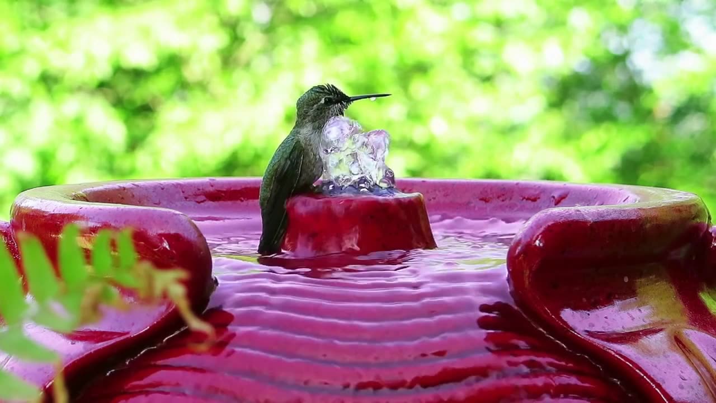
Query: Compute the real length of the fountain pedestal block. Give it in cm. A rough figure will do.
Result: 7
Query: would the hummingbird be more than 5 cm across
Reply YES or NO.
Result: NO.
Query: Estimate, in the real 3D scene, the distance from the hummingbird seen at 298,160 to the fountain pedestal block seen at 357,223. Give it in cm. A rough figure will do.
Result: 5
